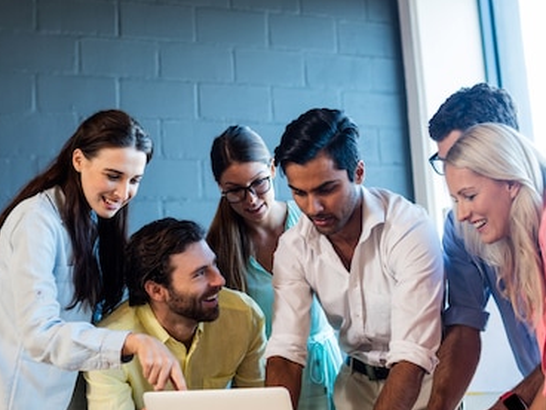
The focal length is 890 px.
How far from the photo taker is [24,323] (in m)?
1.96

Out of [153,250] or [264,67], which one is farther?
[264,67]

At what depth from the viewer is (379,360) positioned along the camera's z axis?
2.18 metres

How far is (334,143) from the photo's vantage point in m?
2.09

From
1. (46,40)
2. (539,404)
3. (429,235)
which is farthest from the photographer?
(46,40)

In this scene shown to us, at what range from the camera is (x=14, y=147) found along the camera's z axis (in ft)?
9.84

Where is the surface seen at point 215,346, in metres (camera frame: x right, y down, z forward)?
(-0.14, 0.35, 2.21)

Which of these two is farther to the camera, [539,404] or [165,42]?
[165,42]

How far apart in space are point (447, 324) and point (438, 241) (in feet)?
0.67

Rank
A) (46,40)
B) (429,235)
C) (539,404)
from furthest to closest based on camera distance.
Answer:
(46,40), (429,235), (539,404)

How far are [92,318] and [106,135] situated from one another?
463 mm

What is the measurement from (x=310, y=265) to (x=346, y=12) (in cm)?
172

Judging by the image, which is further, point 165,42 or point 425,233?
point 165,42

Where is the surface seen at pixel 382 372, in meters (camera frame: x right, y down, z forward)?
(0.27, 0.41, 2.20)

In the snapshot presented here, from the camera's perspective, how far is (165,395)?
5.28 ft

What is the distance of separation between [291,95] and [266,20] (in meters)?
0.31

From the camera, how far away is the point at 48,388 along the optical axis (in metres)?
2.10

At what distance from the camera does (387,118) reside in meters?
3.61

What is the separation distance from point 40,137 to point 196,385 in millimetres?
1266

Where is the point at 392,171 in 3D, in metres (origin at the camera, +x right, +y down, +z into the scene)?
(0.47, -0.13, 3.57)

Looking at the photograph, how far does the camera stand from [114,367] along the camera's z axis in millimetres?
1914

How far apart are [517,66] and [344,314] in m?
1.73

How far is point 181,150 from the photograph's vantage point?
3.23 meters
